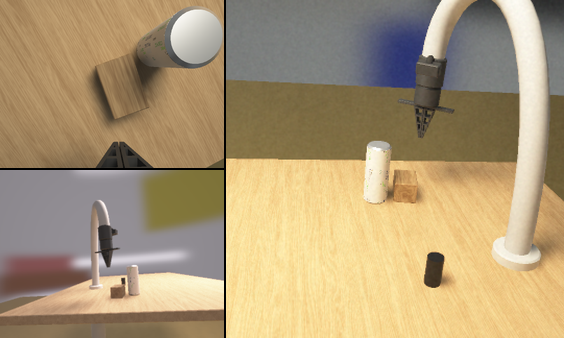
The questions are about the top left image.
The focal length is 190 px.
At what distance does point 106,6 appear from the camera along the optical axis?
283 mm

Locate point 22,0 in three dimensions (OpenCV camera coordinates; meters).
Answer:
(-0.133, -0.122, 0.275)

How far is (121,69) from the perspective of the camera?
0.808 ft

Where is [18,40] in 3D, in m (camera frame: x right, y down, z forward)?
(-0.141, -0.065, 0.280)

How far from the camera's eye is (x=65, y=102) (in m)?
0.294

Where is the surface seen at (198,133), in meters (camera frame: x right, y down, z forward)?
(0.145, 0.083, 0.312)

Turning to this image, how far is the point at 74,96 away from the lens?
0.963ft

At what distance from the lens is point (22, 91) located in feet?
0.946

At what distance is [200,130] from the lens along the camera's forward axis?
31.2 centimetres

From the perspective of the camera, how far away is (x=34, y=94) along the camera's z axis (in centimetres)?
29.0

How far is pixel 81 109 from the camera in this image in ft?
0.973

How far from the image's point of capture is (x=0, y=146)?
0.295 meters
